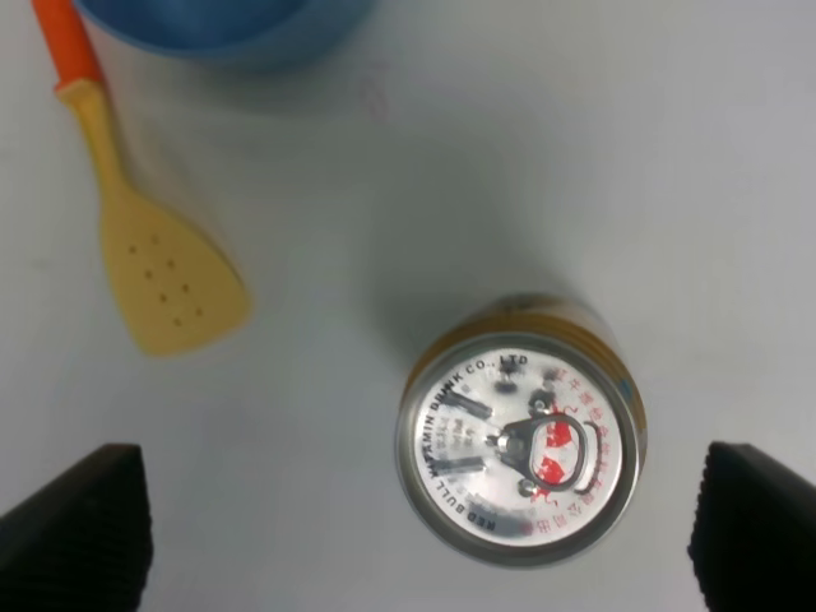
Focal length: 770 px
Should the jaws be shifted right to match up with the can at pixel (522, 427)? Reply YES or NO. YES
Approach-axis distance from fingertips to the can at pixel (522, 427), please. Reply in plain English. The can at pixel (522, 427) lies ahead of the gripper tips, along the gripper axis, by 6.3 centimetres.
